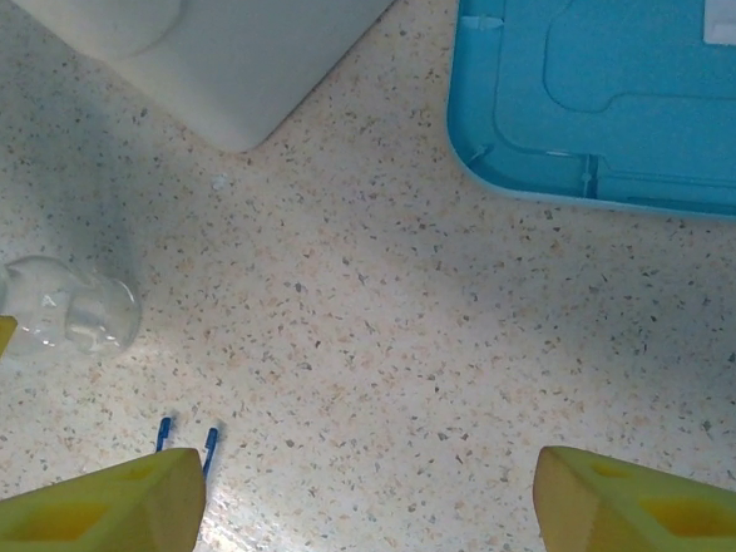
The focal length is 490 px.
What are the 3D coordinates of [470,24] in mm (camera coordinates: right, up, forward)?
(51, 125, 247)

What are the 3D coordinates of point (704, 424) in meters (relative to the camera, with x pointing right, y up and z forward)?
(0.142, -0.063, 0.205)

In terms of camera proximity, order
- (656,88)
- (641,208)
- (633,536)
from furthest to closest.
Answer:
(656,88) > (641,208) > (633,536)

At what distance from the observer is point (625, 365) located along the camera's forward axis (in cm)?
21.4

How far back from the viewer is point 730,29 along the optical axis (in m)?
0.23

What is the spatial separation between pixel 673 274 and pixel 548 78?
0.353 feet

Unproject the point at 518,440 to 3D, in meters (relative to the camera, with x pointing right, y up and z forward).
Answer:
(0.066, -0.073, 0.214)

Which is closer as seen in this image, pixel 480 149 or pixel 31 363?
pixel 480 149

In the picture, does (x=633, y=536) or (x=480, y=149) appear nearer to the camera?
(x=633, y=536)

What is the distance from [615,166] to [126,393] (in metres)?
0.26

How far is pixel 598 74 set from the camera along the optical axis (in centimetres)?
23.4

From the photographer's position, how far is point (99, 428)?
0.793 feet

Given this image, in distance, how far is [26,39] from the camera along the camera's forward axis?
0.961 ft

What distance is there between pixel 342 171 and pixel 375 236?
3.8 cm

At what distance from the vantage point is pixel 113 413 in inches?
9.54

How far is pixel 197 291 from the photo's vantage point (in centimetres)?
24.8

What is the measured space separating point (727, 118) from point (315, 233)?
195 mm

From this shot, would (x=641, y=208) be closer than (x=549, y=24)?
Yes

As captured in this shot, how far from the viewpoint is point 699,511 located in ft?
0.23

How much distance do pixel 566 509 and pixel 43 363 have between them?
26.8 centimetres

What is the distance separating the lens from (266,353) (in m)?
0.24

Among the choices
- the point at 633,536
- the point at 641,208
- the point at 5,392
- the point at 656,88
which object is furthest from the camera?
the point at 5,392

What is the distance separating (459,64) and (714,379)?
0.603ft
